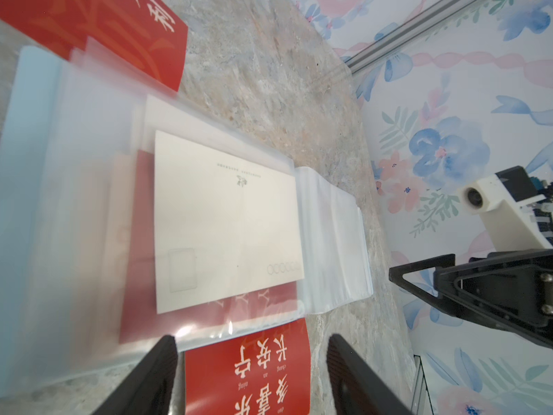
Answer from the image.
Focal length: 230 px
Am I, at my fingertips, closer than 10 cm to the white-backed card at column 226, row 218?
Yes
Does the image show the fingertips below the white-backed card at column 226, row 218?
Yes.
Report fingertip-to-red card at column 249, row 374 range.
I'd put it at 10.0 cm.
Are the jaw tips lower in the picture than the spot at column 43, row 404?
No.
